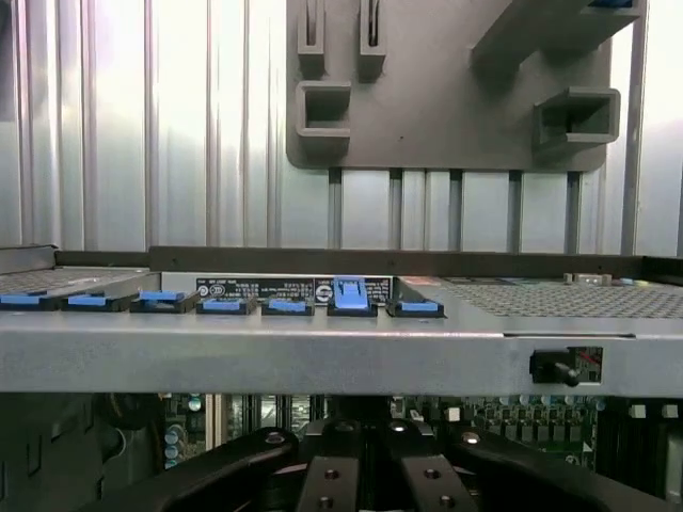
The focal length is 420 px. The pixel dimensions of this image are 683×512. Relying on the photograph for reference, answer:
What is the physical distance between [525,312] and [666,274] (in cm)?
16.5

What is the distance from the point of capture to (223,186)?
10.69 inches

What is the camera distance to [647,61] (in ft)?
0.904

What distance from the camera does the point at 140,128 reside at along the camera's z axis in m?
0.268

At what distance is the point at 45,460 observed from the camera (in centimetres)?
16.3

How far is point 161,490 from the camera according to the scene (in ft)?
0.257

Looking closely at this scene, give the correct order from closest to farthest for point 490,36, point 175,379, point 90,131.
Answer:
point 175,379, point 490,36, point 90,131

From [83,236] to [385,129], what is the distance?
0.677 ft

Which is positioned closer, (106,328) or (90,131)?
(106,328)

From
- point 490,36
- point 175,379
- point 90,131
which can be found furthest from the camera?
point 90,131

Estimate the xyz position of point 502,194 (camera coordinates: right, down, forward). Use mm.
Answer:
(107, -44, 278)

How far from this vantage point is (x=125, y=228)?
0.270 metres

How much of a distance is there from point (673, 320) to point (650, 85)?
22.1cm

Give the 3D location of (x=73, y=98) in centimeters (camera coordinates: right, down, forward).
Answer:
(-17.1, -10.4, 26.5)

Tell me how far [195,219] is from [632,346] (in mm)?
241

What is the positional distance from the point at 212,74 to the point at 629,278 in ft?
0.967

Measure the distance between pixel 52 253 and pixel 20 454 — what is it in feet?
0.486

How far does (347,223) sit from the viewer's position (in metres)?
0.274

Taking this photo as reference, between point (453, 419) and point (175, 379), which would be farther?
point (453, 419)

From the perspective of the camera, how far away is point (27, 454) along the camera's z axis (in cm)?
15.3

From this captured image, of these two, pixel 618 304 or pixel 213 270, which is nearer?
pixel 618 304

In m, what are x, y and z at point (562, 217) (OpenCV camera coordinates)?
(0.149, -0.029, 0.279)

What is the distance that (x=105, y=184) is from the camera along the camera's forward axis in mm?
269
